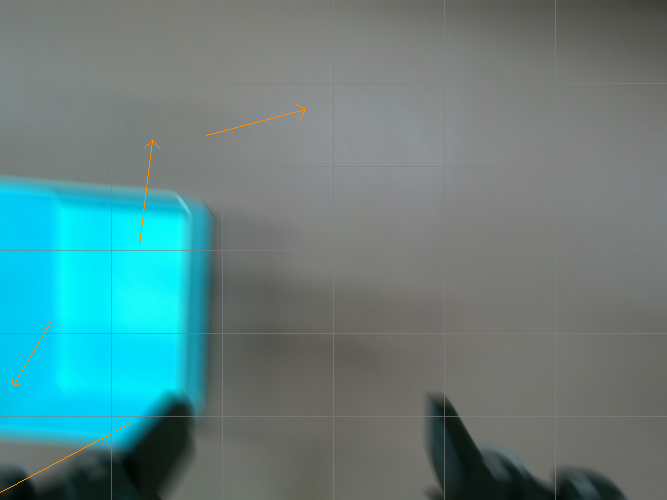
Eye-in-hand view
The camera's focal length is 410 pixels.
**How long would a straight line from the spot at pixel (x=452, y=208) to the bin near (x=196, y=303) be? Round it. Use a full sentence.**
Between the spot at pixel (x=452, y=208) and the bin near (x=196, y=303), the distance is 0.38m.

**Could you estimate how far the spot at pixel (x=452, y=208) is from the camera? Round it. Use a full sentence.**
Along the camera's viewing axis, the spot at pixel (x=452, y=208) is 0.57m out.

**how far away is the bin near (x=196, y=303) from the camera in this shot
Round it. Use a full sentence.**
From the lens, the bin near (x=196, y=303) is about 0.54m away.

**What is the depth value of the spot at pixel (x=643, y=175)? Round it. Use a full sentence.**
The z-distance from the camera to the spot at pixel (x=643, y=175) is 0.56m.

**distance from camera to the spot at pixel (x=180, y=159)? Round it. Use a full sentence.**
From the viewpoint of this photo, the spot at pixel (x=180, y=159) is 0.57m away.

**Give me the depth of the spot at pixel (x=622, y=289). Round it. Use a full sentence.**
From where the picture was taken, the spot at pixel (x=622, y=289) is about 0.58m away.

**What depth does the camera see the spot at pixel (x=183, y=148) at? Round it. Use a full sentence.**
The z-distance from the camera to the spot at pixel (x=183, y=148) is 0.57m.

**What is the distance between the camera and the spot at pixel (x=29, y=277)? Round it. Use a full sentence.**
The spot at pixel (x=29, y=277) has a depth from the camera of 0.54m.

